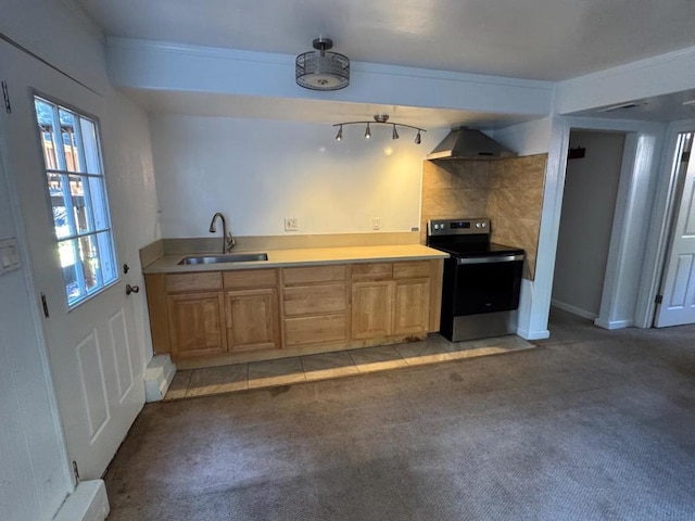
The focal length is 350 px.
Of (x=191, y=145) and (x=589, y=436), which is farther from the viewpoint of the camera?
(x=191, y=145)

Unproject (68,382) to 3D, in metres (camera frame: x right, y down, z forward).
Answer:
(-1.17, 0.52, 1.46)

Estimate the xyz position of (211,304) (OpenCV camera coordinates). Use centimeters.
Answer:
(-103, 33, 263)

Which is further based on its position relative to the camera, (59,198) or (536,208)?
(536,208)

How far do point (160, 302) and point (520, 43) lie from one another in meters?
2.92

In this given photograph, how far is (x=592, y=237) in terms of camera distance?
3.84 m

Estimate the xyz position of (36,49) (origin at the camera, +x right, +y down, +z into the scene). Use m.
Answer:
(-1.22, -0.83, 1.37)

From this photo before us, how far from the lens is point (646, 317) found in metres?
3.62

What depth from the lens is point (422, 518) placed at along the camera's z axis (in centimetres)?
150

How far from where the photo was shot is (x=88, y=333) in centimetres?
166

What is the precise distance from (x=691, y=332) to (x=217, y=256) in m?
4.68

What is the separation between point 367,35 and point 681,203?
3.49 meters

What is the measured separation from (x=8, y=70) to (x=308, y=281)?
2014 millimetres

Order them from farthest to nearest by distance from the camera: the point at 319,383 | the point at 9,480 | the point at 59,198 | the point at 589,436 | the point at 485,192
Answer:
the point at 485,192 → the point at 319,383 → the point at 589,436 → the point at 59,198 → the point at 9,480

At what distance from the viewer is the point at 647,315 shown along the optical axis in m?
3.62

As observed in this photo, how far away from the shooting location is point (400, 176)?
136 inches

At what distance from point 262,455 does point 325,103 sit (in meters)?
2.25

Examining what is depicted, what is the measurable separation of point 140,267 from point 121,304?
0.41 metres

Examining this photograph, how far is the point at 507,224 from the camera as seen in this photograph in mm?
3496

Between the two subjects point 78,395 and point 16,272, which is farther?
point 78,395

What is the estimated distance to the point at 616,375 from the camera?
2.71 meters

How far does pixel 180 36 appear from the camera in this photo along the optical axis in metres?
2.01

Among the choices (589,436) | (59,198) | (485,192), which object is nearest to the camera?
(59,198)
